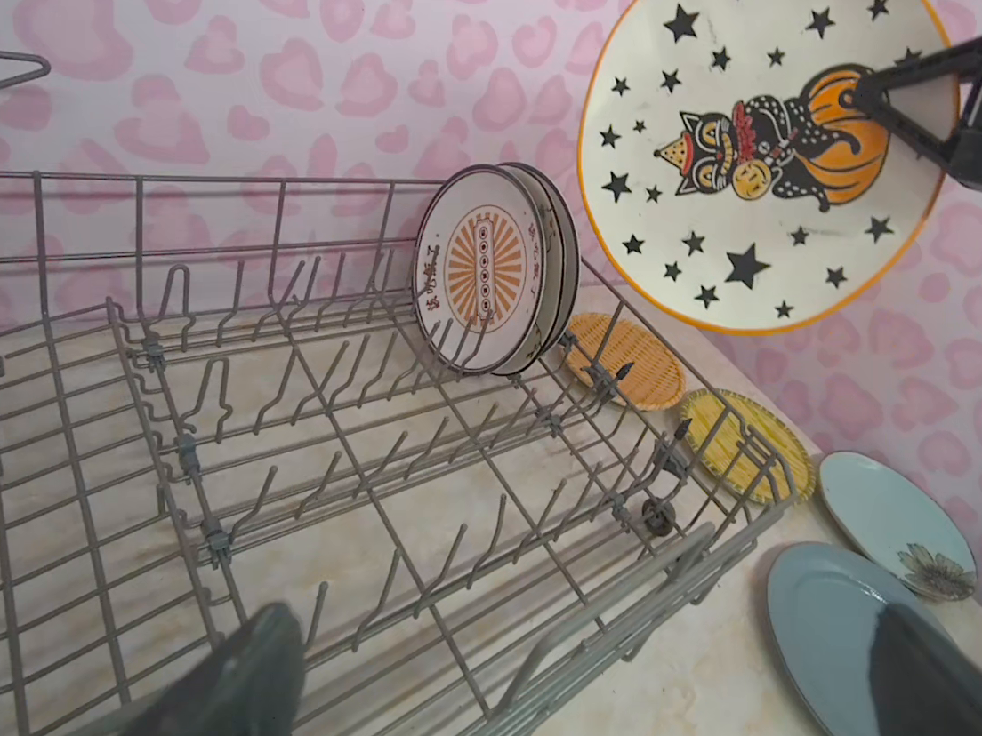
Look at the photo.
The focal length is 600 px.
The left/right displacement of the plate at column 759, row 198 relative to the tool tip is 4.5 inches to the right.
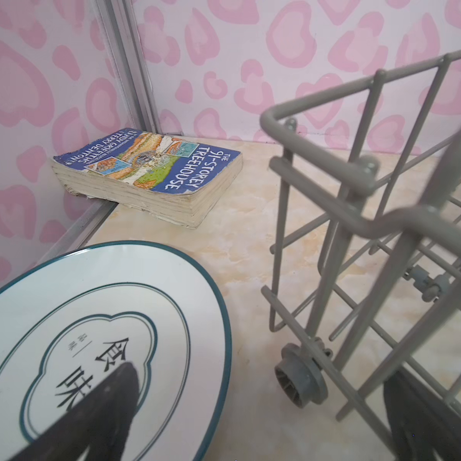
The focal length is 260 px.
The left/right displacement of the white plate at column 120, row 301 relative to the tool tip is 4.5 inches to the left.
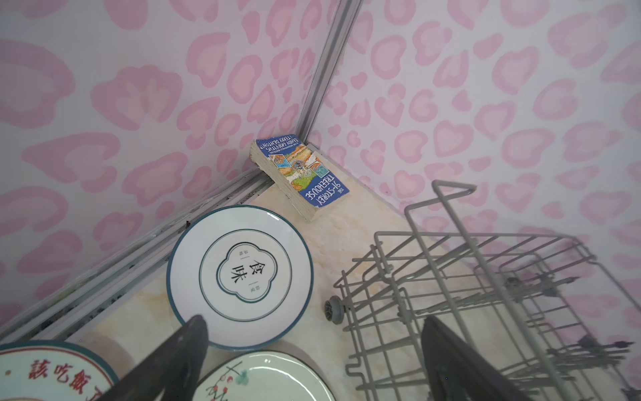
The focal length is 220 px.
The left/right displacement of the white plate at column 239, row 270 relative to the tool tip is 4.2 inches to the left.
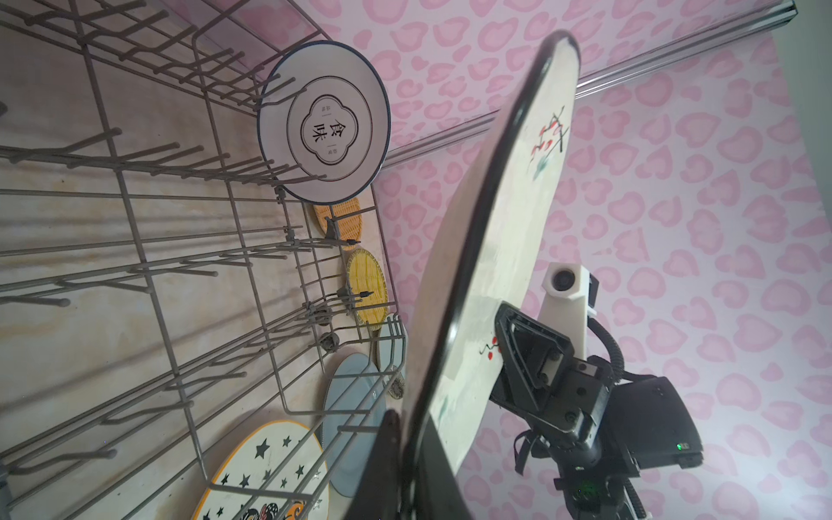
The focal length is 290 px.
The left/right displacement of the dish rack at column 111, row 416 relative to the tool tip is 9.8 inches to the left.
